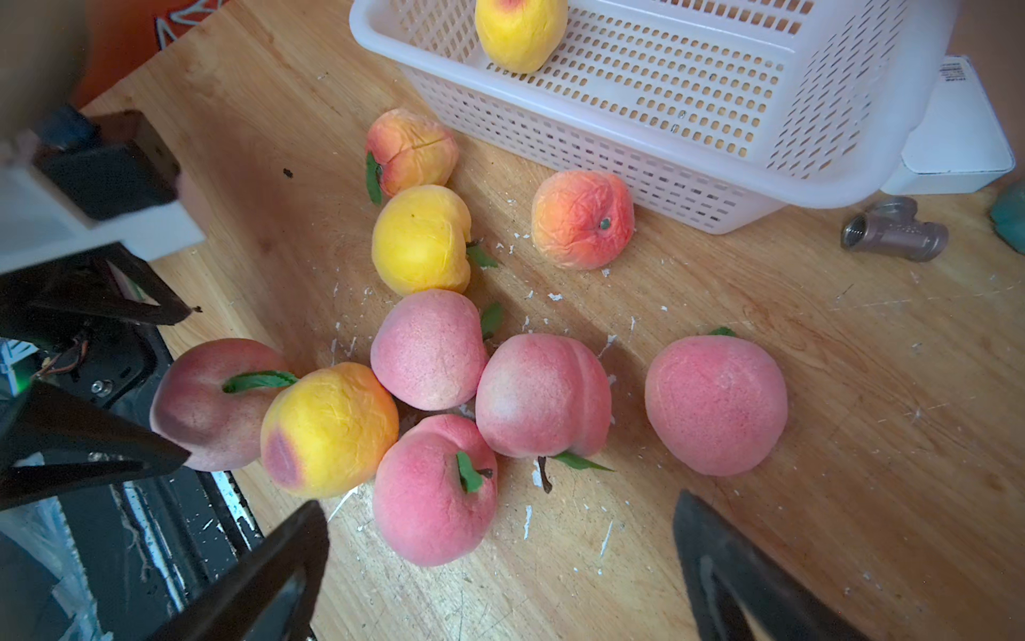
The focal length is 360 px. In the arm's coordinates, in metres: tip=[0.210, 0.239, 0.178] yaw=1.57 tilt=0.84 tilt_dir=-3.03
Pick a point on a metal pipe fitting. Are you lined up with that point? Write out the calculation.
Metal pipe fitting: pixel (893, 230)
Spot straight below the gripper: (533, 483)
Gap right in the picture ≈ 0.252 m
Gap up in the picture ≈ 0.152 m
Picture right, in the arm's axes = (cos(yaw), sin(yaw)) = (cos(1.57), sin(1.57)) = (0.001, 1.000)
Picture up, in the arm's axes = (-sin(yaw), cos(yaw)) = (-1.000, 0.001)
Move = gap right × picture right + gap up × picture up = 0.252 × (0.001, 1.000) + 0.152 × (-1.000, 0.001) = (-0.152, 0.252) m
New position = tip + move = (0.210, 0.239) + (-0.152, 0.252) = (0.058, 0.491) m
Length of the move = √((-0.152)² + 0.252²) = 0.294 m
Lined up (within 0.02 m)? 0.294 ≥ 0.02, so no
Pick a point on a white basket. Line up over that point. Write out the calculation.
White basket: pixel (610, 161)
Spot straight below the gripper: (533, 483)
Gap right in the picture ≈ 0.062 m
Gap up in the picture ≈ 0.195 m
Picture right, in the arm's axes = (cos(yaw), sin(yaw)) = (cos(1.57), sin(1.57)) = (0.001, 1.000)
Picture up, in the arm's axes = (-sin(yaw), cos(yaw)) = (-1.000, 0.001)
Move = gap right × picture right + gap up × picture up = 0.062 × (0.001, 1.000) + 0.195 × (-1.000, 0.001) = (-0.195, 0.062) m
New position = tip + move = (0.210, 0.239) + (-0.195, 0.062) = (0.015, 0.301) m
Length of the move = √((-0.195)² + 0.062²) = 0.205 m
Lined up before moving (within 0.02 m)? 0.205 ≥ 0.02, so no
